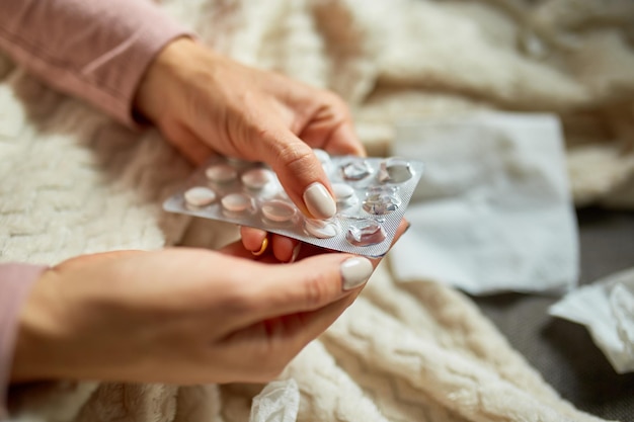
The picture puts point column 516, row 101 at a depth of 39.0 cm.
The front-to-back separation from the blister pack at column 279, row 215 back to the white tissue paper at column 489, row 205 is 9.4 cm.
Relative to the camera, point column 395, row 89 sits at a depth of 39.4 cm.
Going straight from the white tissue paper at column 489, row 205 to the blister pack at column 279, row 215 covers 13.5 cm.
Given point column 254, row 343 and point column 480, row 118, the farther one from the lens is point column 480, row 118.
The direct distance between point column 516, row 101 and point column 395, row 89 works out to 6.2 cm.
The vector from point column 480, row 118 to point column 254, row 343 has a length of 19.4 cm.
